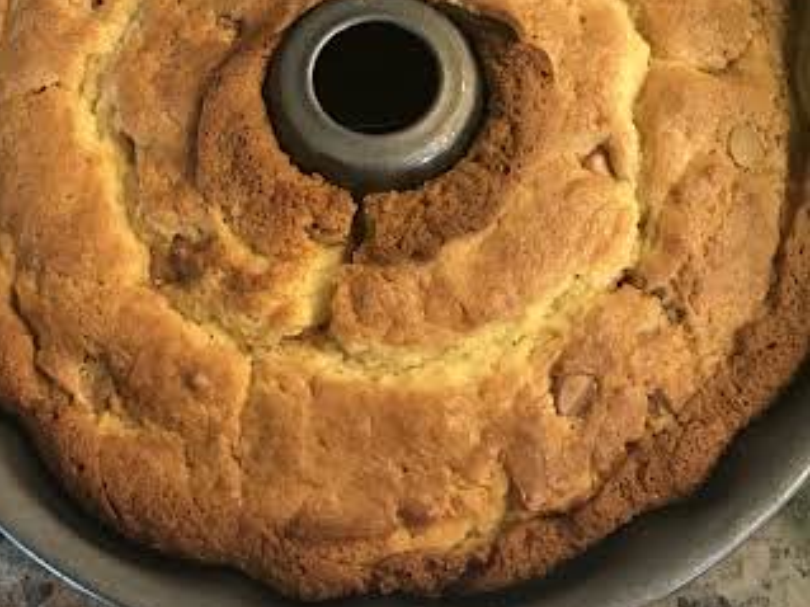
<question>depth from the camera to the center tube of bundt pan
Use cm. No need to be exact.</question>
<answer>63 centimeters, roughly.</answer>
